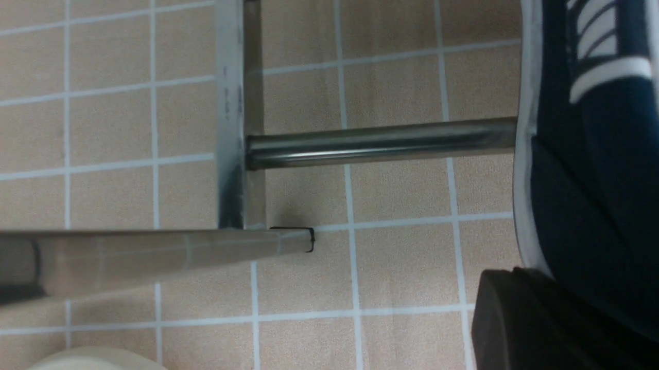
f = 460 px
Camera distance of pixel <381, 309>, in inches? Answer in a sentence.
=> In camera coordinates, pixel <381, 309> has a depth of 8.3 inches.
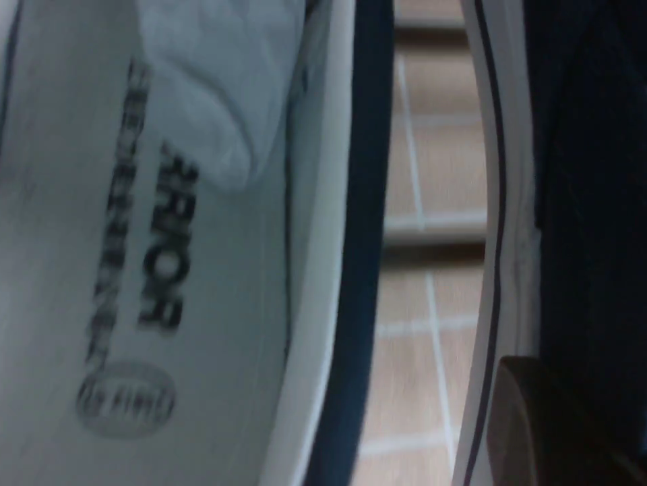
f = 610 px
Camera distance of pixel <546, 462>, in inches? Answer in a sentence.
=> In camera coordinates, pixel <546, 462> has a depth of 3.3 inches.
